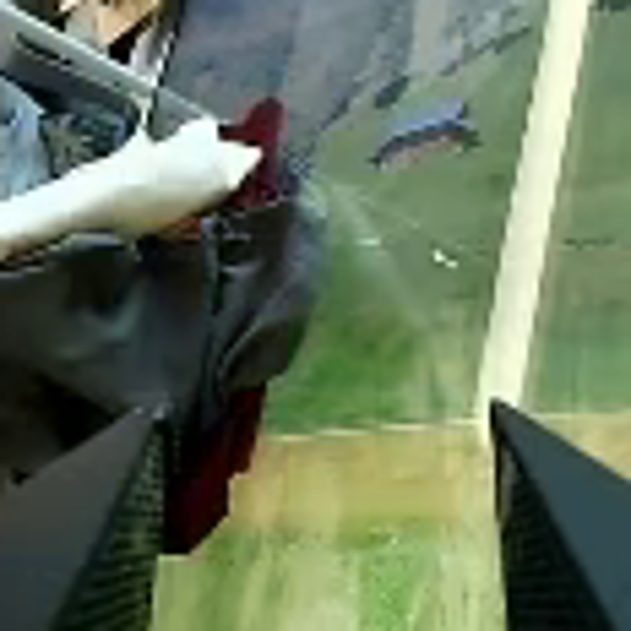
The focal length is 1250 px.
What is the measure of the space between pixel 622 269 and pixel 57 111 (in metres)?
1.88

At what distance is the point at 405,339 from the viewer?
0.83 metres

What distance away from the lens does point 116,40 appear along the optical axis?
132.35 inches

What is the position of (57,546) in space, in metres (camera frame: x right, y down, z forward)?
(-0.025, 0.022, 0.121)

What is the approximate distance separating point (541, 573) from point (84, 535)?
5.2 centimetres

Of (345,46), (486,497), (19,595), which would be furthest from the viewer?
(345,46)

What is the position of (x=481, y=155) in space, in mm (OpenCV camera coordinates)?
(113, -110, 851)

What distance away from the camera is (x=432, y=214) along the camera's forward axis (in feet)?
2.84

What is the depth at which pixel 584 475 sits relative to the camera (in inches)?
5.55

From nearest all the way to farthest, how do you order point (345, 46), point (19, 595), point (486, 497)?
point (19, 595), point (486, 497), point (345, 46)

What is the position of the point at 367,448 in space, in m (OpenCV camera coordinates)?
(0.034, 0.087, 0.819)

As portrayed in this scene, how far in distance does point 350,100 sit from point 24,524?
91.3cm

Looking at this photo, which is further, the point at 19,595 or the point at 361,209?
the point at 361,209

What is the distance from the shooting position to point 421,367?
2.653ft

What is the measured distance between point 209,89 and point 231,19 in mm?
86

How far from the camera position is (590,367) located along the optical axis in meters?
0.70

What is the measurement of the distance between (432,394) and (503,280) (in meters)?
0.09

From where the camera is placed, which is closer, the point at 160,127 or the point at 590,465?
the point at 590,465

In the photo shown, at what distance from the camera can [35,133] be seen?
7.670ft

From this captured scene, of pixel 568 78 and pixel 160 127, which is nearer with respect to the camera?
pixel 568 78

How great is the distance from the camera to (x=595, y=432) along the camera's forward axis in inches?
26.52

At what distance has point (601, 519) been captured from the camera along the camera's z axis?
0.13 metres

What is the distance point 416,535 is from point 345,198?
309mm
